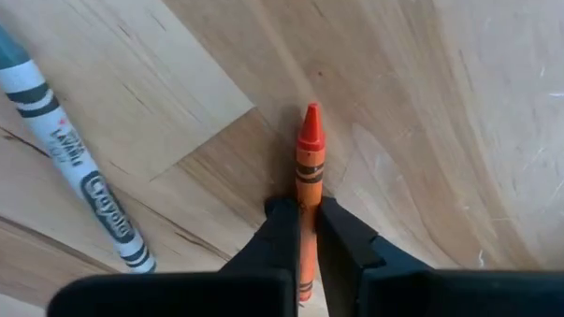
The z-distance from the camera to the paper wrap seen at (306, 206) is 10 cm.
Seen from the camera, the spot at pixel (504, 224) lies at a depth of 12 cm.
Judging by eye, the grey crayon seen at (67, 148) is 8 cm from the camera.
Looking at the spot at pixel (397, 177) and the spot at pixel (543, 21), what sits nearer the lens is the spot at pixel (543, 21).
Relative to the camera, the spot at pixel (14, 234) sits at a depth of 10 cm.
Relative to the camera, the orange crayon seen at (308, 157) sits at a depth of 9 cm.
